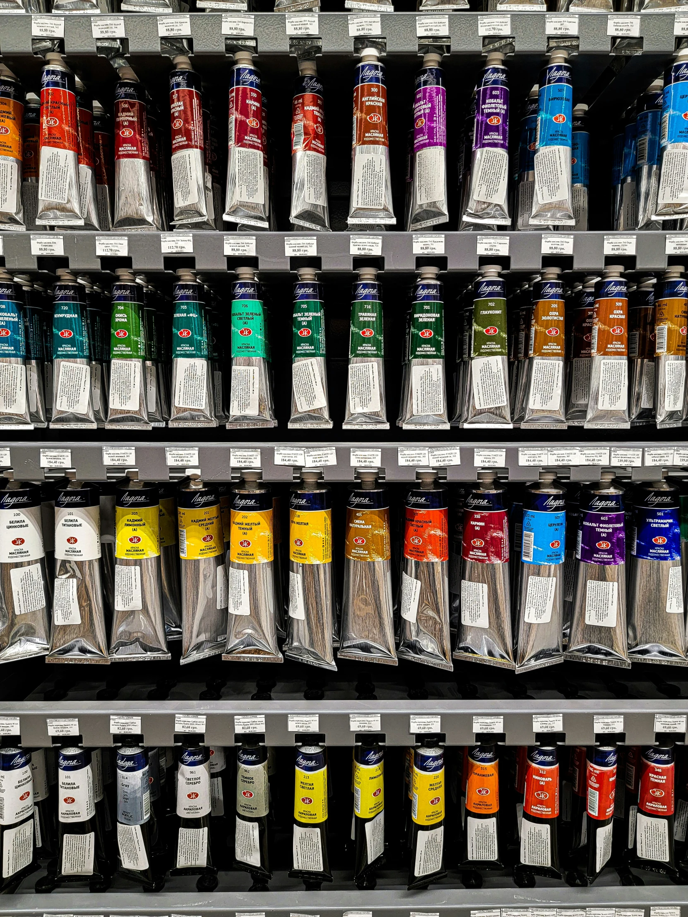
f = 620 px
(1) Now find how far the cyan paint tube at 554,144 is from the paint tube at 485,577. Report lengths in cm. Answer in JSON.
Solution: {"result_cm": 38.1}
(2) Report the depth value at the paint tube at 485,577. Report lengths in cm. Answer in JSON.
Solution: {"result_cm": 55.8}
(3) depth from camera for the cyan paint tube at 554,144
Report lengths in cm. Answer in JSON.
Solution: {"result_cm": 52.7}
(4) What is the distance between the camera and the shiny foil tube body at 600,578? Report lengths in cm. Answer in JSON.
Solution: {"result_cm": 55.6}
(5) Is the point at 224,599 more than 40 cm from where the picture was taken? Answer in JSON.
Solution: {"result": true}
